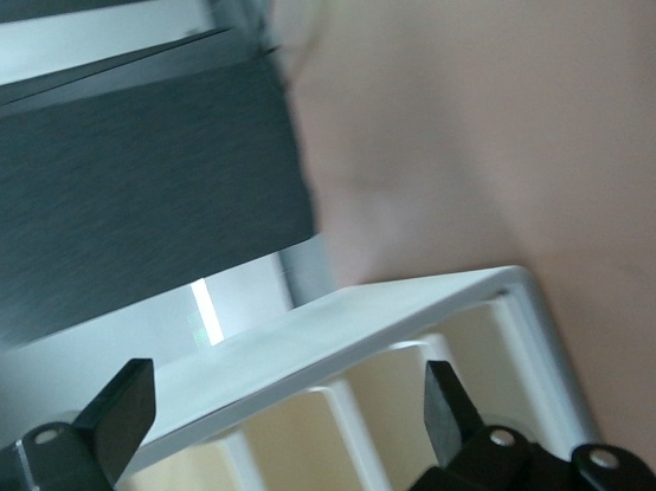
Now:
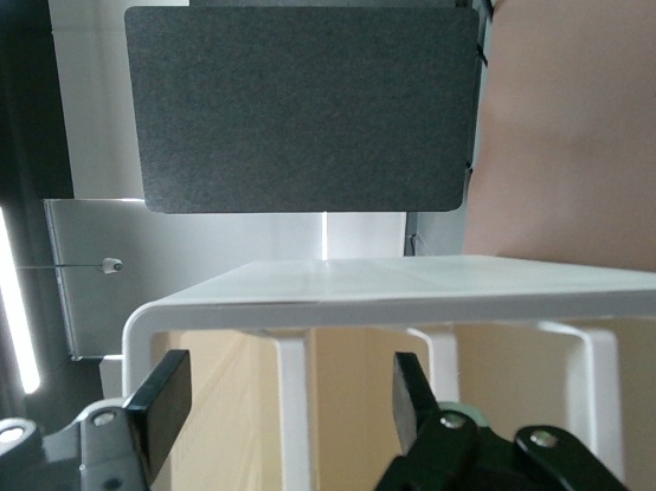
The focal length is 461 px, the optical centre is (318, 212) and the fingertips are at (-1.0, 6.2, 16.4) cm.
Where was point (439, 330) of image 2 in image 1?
[335, 379]
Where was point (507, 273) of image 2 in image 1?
[366, 309]
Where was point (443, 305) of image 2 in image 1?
[330, 361]
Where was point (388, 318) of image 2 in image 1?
[296, 387]
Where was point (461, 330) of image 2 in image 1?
[349, 372]
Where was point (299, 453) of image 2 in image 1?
out of view
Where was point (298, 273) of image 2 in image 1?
[209, 370]
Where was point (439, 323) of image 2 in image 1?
[333, 374]
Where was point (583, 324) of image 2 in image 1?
[420, 335]
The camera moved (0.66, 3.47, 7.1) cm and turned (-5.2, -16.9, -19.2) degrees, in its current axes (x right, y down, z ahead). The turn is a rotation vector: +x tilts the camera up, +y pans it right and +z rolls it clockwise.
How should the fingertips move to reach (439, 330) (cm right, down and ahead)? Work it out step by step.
Same point in image 1: (335, 379)
Lens distortion: small
Without the rotation = (335, 379) rotated by (5.2, 16.9, 19.2) degrees = (420, 358)
Parallax in y = 358 - 330 = 28 px
Pixels from centre = 358 - 212 = 146 px
Depth = (focal length * move down - pixels from centre * move ahead) / parallax = (461 * 3.47 - 146 * 7.1) / 28 = (1599.67 - 1036.6) / 28 = 563.07 / 28 = 20.1 cm
Right of the camera = (x - centre x) * depth / focal length = (439 - 318) * 20.1 / 461 = 5.3 cm
Down from the camera = (y - centre y) * depth / focal length = (330 - 212) * 20.1 / 461 = 5.1 cm
From the fingertips = (right, down, depth) - fingertips = (5.3, 5.1, 20.1) - (-1.0, 6.2, 16.4) = (6.3, -1.1, 3.7) cm
If I closed now, would that point be between the fingertips? no
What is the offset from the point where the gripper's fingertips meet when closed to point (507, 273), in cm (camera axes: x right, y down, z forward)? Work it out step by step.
Same point in image 1: (366, 309)
Lens distortion: small
Without the rotation = (366, 309) rotated by (5.2, 16.9, 19.2) degrees = (477, 306)
Parallax in y = 306 - 273 = 33 px
Pixels from centre = 306 - 212 = 94 px
Depth = (focal length * move down - pixels from centre * move ahead) / parallax = (461 * 3.47 - 94 * 7.1) / 33 = (1599.67 - 667.4) / 33 = 932.27 / 33 = 28.3 cm
Right of the camera = (x - centre x) * depth / focal length = (507 - 318) * 28.3 / 461 = 11.6 cm
Down from the camera = (y - centre y) * depth / focal length = (273 - 212) * 28.3 / 461 = 3.7 cm
From the fingertips = (right, down, depth) - fingertips = (11.6, 3.7, 28.3) - (-1.0, 6.2, 16.4) = (12.6, -2.5, 11.9) cm
If I closed now, would that point be between the fingertips? no
